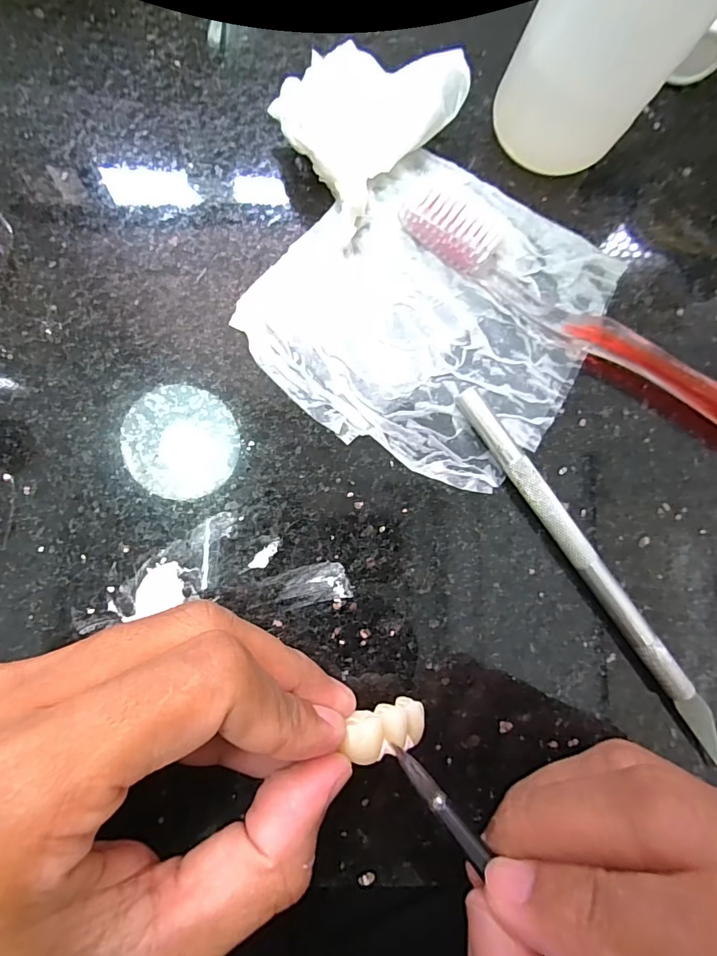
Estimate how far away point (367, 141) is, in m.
0.151
